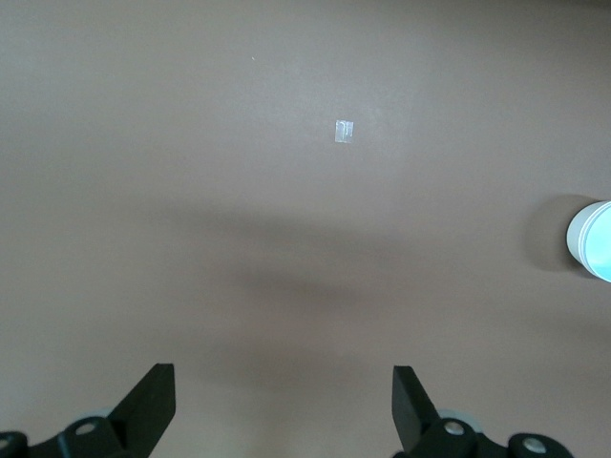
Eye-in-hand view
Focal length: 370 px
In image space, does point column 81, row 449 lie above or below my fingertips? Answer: below
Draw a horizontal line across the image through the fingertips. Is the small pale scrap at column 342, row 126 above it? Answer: yes
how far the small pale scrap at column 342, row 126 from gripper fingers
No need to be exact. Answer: about 17 inches
